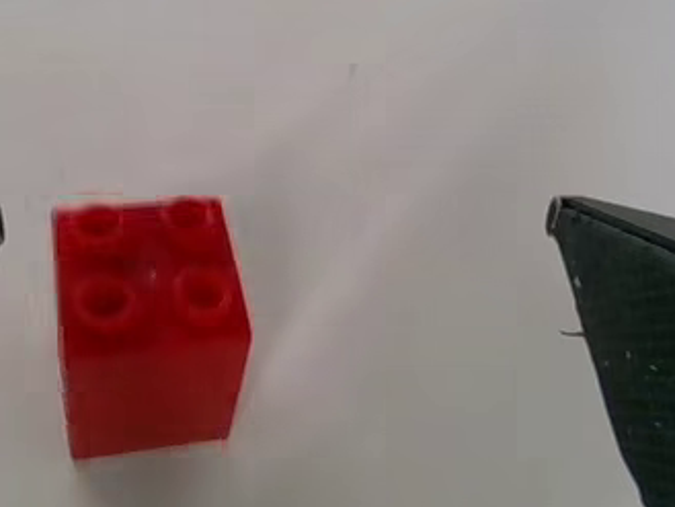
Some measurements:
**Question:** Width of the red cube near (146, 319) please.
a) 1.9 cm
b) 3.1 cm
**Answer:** b) 3.1 cm

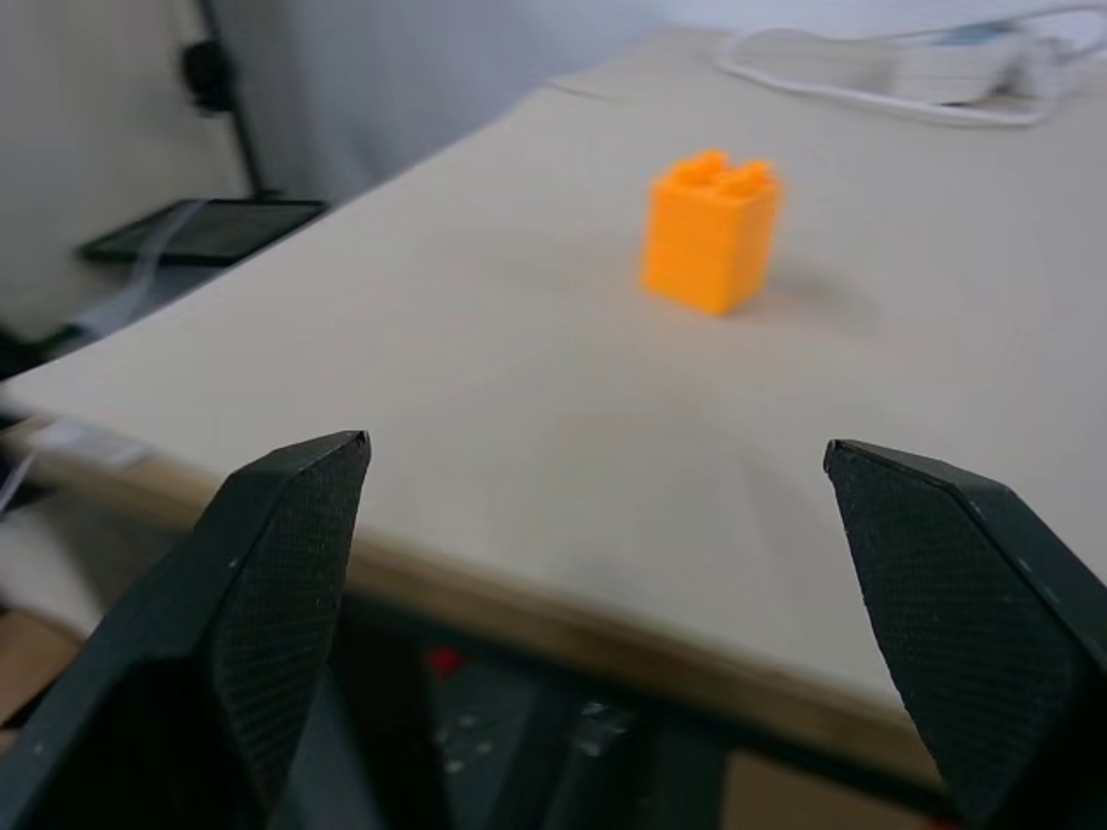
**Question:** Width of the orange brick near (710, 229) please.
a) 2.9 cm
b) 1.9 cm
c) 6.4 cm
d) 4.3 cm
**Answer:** d) 4.3 cm

